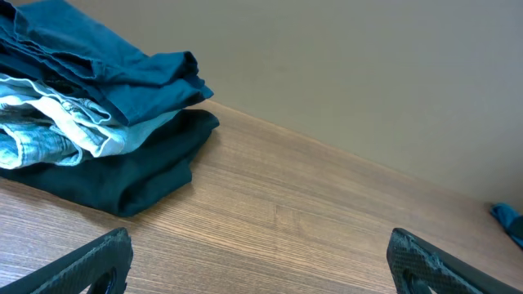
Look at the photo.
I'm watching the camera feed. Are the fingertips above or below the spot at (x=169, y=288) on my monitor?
The fingertips appear above the spot at (x=169, y=288) in the image.
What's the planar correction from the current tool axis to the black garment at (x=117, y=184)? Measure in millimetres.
Move the gripper 138 millimetres left and 70 millimetres down.
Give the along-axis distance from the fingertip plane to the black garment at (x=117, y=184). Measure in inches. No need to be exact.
6 inches in the pointing direction.
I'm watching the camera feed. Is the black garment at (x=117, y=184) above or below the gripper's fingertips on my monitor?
In the picture, the black garment at (x=117, y=184) is above the gripper's fingertips.
